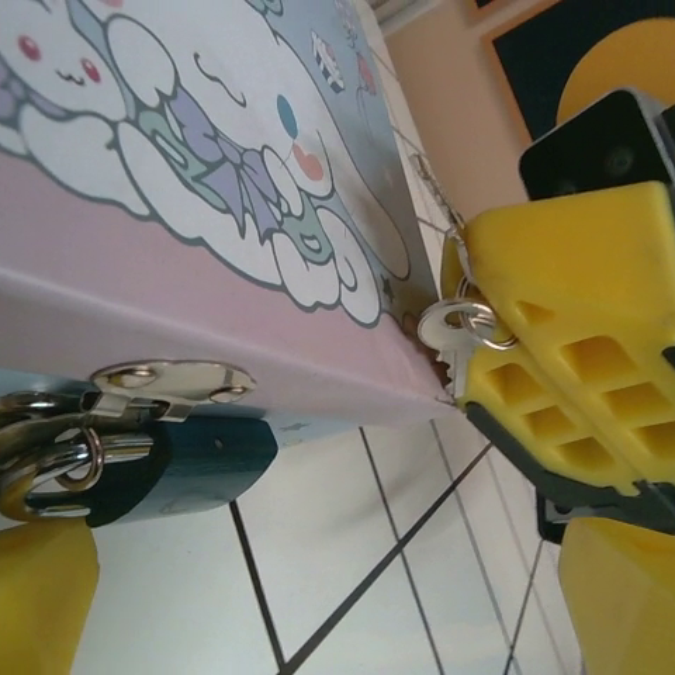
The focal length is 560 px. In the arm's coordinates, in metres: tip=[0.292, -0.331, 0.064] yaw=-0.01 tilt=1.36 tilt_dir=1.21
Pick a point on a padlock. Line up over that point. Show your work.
Padlock: at (175, 464)
Spot straight below the gripper: (101, 593)
Error right in the picture ≈ -0.028 m (measured in the arm's xy plane; from this camera angle, the point appears right of the landing spot)
Error up in the picture ≈ 0.005 m
Picture right, in the arm's axes = (cos(yaw), sin(yaw)) = (cos(-0.01), sin(-0.01)) = (1.000, -0.010)
Picture up, in the arm's axes = (-sin(yaw), cos(yaw)) = (0.010, 1.000)
Move = error right · picture right + error up · picture up = -0.028 · (1.000, -0.010) + 0.005 · (0.010, 1.000) = (-0.028, 0.005) m
Goal = tip + move = (0.292, -0.331) + (-0.028, 0.005) = (0.264, -0.326) m
Distance to move = √((-0.028)² + 0.005²) = 0.028 m
Lined up to begin with (within 0.02 m)? 0.028 ≥ 0.02, so no
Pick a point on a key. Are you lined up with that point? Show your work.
Key: at (452, 322)
Spot straight below the gripper: (101, 593)
Error right in the picture ≈ 0.000 m
Error up in the picture ≈ 0.037 m
Picture right, in the arm's axes = (cos(yaw), sin(yaw)) = (cos(-0.01), sin(-0.01)) = (1.000, -0.010)
Picture up, in the arm's axes = (-sin(yaw), cos(yaw)) = (0.010, 1.000)
Move = error right · picture right + error up · picture up = 0.000 · (1.000, -0.010) + 0.037 · (0.010, 1.000) = (0.000, 0.037) m
Goal = tip + move = (0.292, -0.331) + (0.000, 0.037) = (0.292, -0.294) m
Distance to move = √(0.000² + 0.037²) = 0.037 m
Lined up (within 0.02 m)? 0.037 ≥ 0.02, so no
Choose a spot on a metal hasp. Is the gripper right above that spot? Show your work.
Metal hasp: at (161, 383)
Spot straight below the gripper: (101, 593)
Error right in the picture ≈ -0.043 m (measured in the arm's xy plane; from this camera angle, the point appears right of the landing spot)
Error up in the picture ≈ 0.006 m
Picture right, in the arm's axes = (cos(yaw), sin(yaw)) = (cos(-0.01), sin(-0.01)) = (1.000, -0.010)
Picture up, in the arm's axes = (-sin(yaw), cos(yaw)) = (0.010, 1.000)
Move = error right · picture right + error up · picture up = -0.043 · (1.000, -0.010) + 0.006 · (0.010, 1.000) = (-0.043, 0.006) m
Goal = tip + move = (0.292, -0.331) + (-0.043, 0.006) = (0.249, -0.325) m
Distance to move = √((-0.043)² + 0.006²) = 0.043 m
Lined up (within 0.02 m)? 0.043 ≥ 0.02, so no
